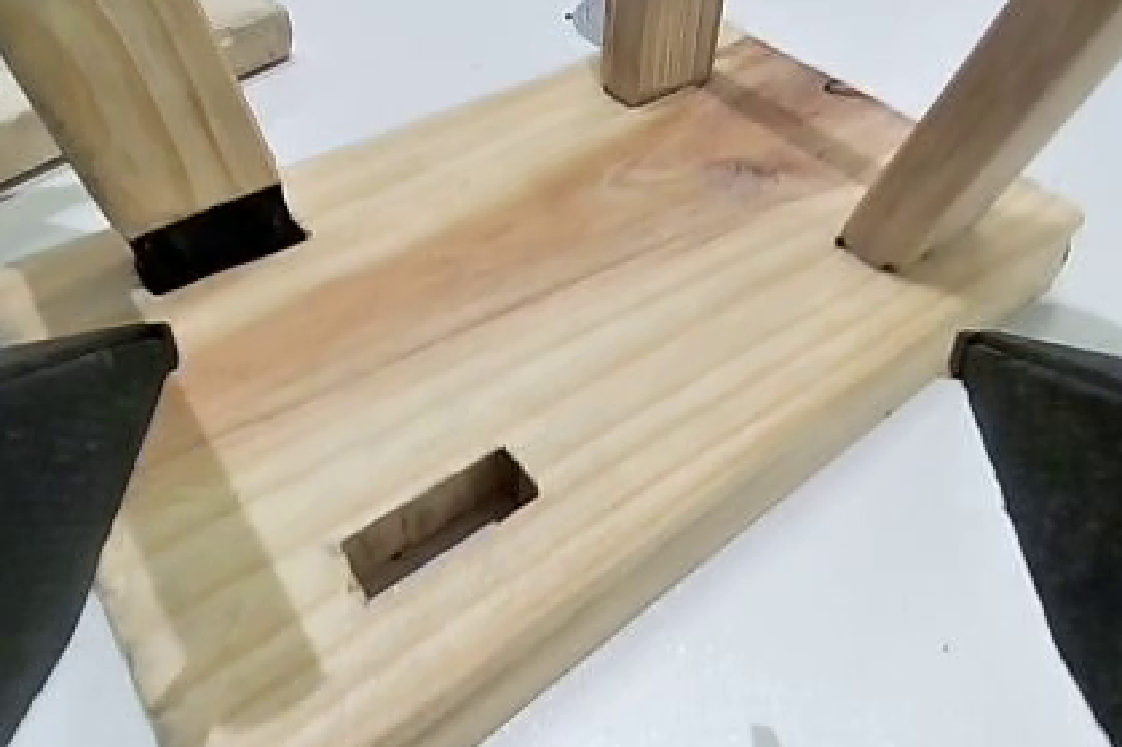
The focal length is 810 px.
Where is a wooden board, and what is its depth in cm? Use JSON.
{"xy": [593, 293], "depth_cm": 18.4}
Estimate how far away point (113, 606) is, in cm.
13.1
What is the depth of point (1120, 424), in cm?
7.0
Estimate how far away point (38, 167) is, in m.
0.25
